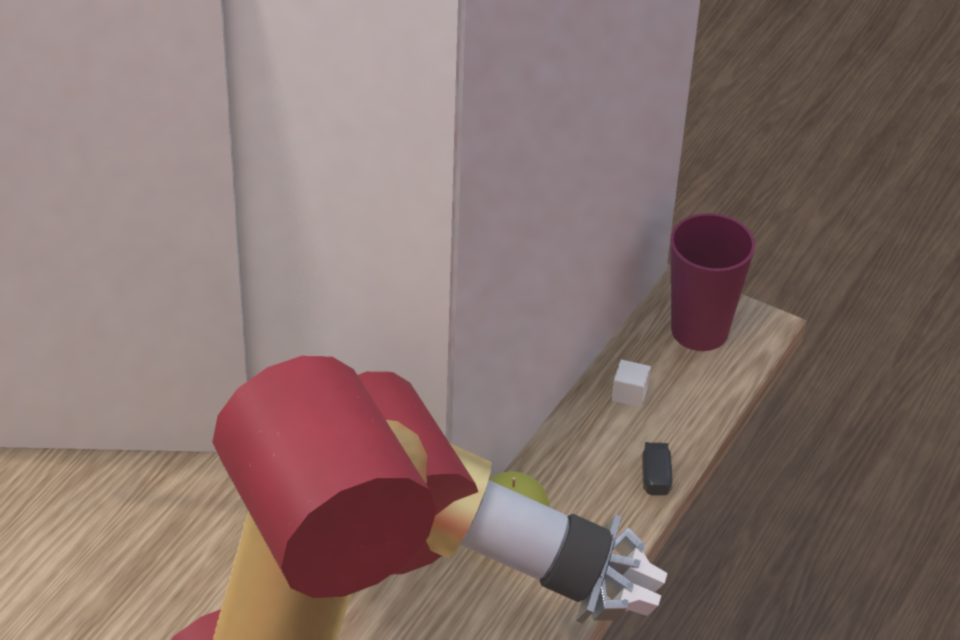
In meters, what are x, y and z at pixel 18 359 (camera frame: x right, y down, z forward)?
(-0.388, 0.033, 1.806)

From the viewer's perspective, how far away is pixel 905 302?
3389 millimetres

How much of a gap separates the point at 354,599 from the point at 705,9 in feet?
7.686

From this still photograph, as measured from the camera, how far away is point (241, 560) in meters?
1.401

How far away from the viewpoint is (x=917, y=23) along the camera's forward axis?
391.1 cm

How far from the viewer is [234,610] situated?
1.418 metres

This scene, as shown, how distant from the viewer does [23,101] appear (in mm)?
1610

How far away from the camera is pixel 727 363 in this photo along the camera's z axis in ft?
6.520

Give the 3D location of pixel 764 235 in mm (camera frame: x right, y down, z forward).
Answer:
(462, -137, 3491)

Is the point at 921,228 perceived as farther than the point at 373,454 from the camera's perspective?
Yes

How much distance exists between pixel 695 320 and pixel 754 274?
1.481 meters

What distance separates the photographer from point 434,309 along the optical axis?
5.387ft

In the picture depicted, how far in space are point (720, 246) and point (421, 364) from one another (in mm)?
406

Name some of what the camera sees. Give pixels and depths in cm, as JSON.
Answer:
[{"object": "block", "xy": [631, 383], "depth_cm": 192.7}]

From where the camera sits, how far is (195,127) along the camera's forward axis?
1627 mm

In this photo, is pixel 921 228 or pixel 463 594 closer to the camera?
pixel 463 594

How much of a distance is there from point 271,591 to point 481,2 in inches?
16.49

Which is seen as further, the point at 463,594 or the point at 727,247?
the point at 727,247
